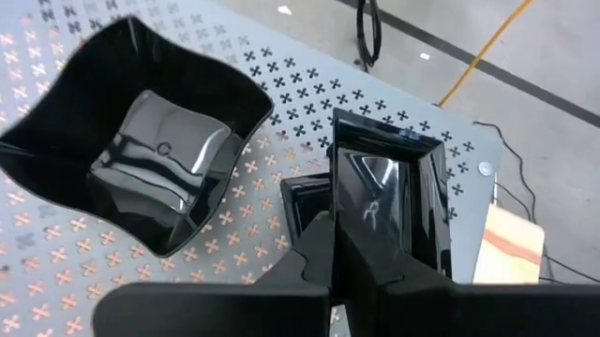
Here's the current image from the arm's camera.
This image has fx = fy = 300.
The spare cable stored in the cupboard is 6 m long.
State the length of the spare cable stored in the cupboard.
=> 6 m
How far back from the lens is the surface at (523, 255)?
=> 34.7 cm.
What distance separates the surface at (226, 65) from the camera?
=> 14.3 cm.
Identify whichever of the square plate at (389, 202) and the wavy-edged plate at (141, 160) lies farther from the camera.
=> The wavy-edged plate.
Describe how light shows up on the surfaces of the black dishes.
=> Bright, glossy reflections are visible on the black dishes.
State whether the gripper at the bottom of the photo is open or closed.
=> Mostly closed
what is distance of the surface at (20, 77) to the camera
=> 15.9 cm.
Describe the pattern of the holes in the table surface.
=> Rows of small X-shaped cutouts
